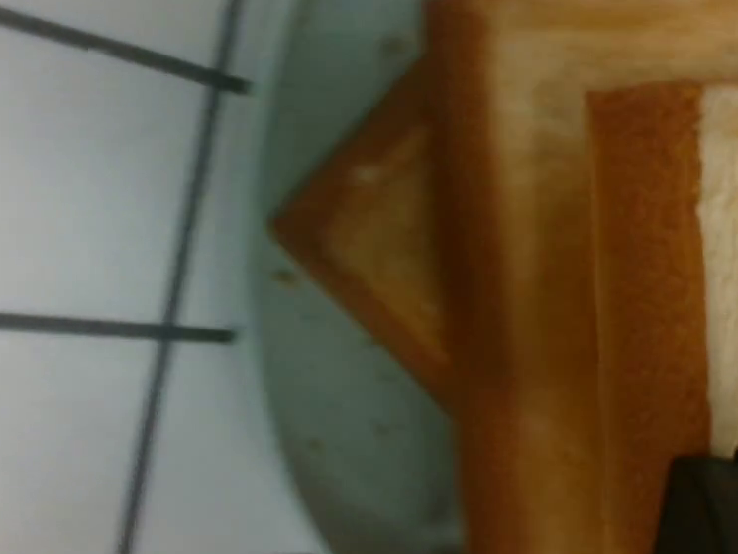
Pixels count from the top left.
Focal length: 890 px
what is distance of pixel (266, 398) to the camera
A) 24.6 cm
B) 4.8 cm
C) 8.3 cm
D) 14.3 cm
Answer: D
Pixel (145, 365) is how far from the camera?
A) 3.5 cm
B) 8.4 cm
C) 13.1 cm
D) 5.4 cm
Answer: C
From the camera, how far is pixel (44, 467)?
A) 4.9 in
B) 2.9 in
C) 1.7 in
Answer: A
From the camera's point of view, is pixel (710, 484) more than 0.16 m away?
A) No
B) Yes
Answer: A
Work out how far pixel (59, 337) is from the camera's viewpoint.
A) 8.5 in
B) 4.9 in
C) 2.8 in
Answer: B
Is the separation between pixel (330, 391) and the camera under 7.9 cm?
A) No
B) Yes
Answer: A
